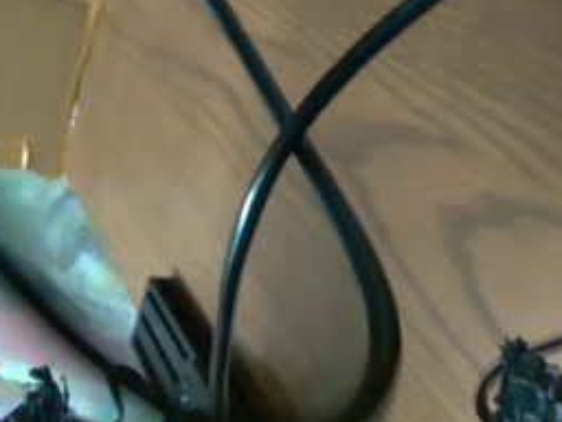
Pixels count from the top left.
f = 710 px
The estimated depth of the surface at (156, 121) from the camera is 61.4 centimeters.
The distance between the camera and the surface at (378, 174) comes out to 36.8 centimeters.
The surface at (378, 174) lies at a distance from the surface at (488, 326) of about 10.1 centimeters.
